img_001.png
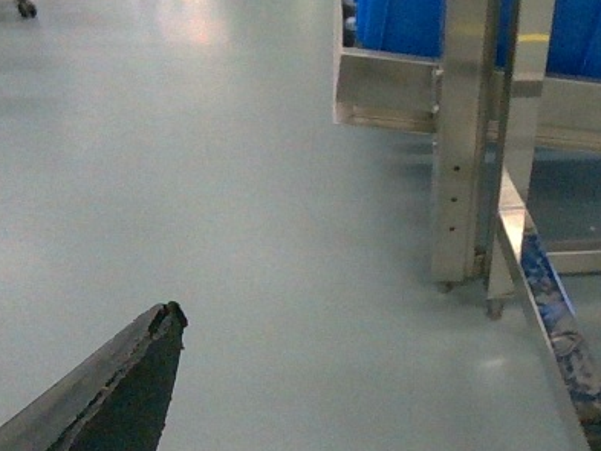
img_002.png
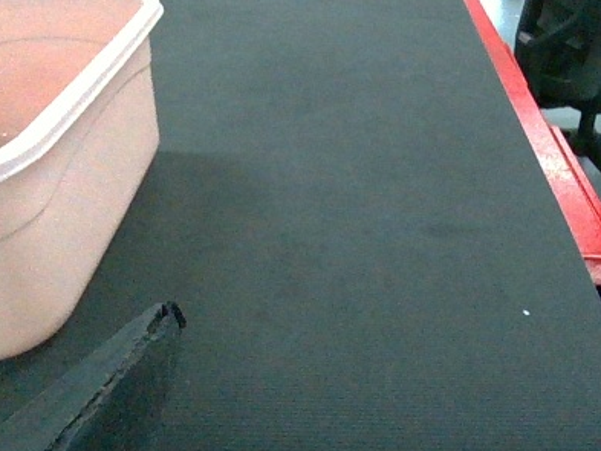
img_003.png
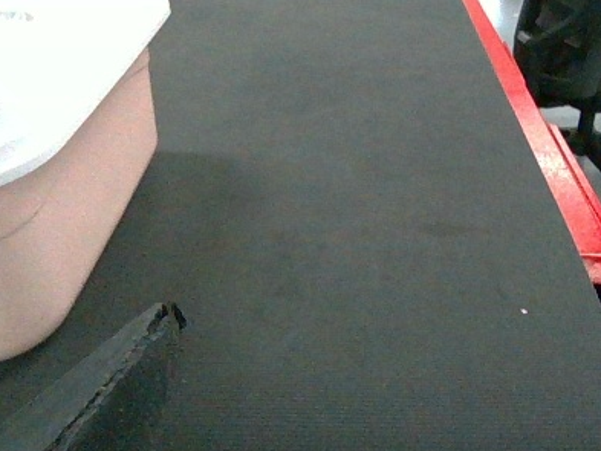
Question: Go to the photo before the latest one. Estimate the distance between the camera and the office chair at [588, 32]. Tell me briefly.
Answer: 158.0 cm.

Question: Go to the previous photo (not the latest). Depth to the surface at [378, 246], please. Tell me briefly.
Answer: That's 47.3 cm.

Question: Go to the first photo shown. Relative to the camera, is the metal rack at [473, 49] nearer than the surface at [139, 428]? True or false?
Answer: false

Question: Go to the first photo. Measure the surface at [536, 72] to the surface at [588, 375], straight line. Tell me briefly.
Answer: I'd say 35.4 cm.

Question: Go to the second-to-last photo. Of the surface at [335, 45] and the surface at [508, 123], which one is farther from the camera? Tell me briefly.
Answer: The surface at [335, 45] lies farther out.

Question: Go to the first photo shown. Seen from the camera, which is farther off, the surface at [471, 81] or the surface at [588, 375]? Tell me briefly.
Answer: The surface at [471, 81] is more distant.

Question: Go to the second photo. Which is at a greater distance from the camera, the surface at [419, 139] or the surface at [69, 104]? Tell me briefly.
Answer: The surface at [419, 139] is deeper.

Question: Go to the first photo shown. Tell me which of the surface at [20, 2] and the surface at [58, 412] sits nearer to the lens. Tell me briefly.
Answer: the surface at [58, 412]

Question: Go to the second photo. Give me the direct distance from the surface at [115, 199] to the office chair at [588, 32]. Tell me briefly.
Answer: Just about 152.9 cm.

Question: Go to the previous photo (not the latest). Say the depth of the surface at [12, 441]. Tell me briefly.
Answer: Somewhere near 7.7 cm.

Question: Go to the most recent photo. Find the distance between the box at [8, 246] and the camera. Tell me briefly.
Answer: The camera is 34.3 cm from the box at [8, 246].

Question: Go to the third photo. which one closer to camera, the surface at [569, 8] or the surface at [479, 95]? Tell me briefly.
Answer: The surface at [479, 95].

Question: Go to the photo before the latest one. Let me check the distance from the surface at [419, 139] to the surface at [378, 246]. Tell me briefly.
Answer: approx 19.0 cm

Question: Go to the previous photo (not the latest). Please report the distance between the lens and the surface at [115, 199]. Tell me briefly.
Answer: Depth: 47.2 cm.

